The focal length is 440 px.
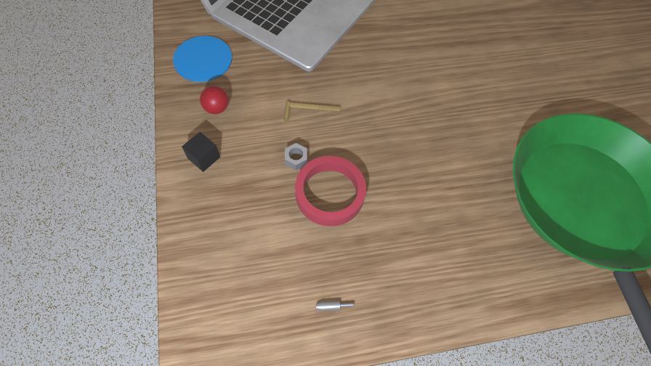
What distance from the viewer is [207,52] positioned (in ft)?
2.388

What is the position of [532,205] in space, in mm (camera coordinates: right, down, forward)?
(298, 32, 627)

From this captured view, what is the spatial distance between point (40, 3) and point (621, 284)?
6.707 ft

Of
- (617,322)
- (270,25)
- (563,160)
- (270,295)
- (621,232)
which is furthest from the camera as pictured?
(617,322)

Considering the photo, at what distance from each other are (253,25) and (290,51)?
0.276 feet

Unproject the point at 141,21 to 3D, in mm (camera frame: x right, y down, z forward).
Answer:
(-706, -620, 1674)

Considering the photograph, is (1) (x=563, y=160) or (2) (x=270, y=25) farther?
(2) (x=270, y=25)

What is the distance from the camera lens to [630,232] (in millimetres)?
615

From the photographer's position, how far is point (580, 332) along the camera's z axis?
1.224 meters

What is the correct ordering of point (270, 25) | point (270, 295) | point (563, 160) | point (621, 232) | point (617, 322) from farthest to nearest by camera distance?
1. point (617, 322)
2. point (270, 25)
3. point (563, 160)
4. point (621, 232)
5. point (270, 295)

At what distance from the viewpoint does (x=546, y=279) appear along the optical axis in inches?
22.96

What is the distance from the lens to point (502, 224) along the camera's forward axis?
0.616 metres

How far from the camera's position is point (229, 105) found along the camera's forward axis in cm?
68.7

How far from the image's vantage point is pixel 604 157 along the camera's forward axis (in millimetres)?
668

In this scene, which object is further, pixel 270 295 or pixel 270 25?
pixel 270 25

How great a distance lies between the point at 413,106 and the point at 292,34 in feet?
0.786

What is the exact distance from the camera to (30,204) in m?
1.326

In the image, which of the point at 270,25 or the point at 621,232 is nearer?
the point at 621,232

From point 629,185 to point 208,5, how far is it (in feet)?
2.389

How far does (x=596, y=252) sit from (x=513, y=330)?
0.552 ft

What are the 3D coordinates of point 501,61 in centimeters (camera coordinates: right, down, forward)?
(30.3, -20.9, 75.2)

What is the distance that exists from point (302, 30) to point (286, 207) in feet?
1.069

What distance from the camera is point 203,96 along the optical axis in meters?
0.647
